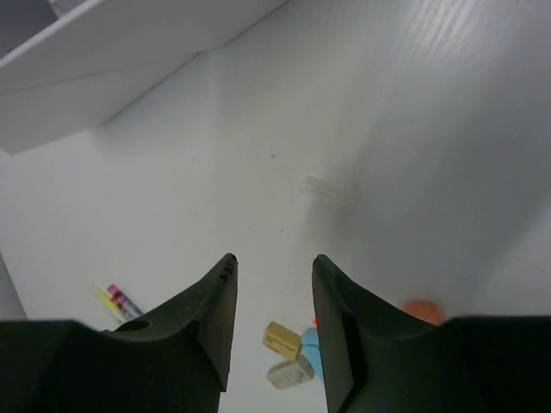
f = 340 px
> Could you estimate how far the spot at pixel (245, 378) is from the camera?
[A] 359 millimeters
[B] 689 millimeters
A
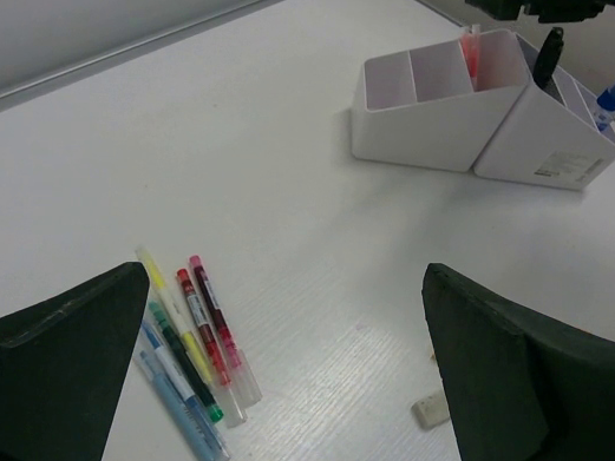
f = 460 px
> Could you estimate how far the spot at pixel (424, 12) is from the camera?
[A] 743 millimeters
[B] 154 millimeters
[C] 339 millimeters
A
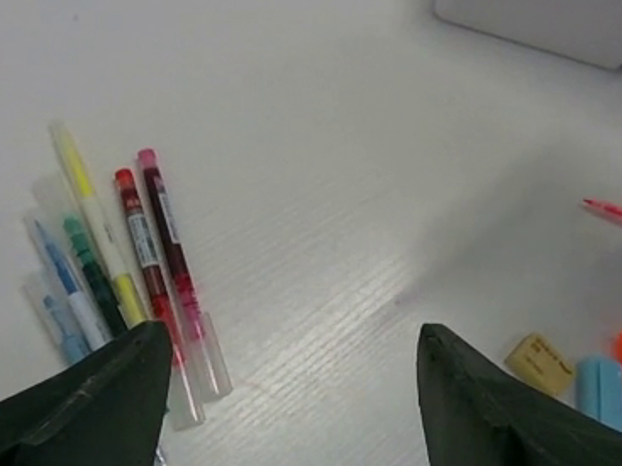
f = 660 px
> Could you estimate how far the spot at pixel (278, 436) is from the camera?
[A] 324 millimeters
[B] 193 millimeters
A
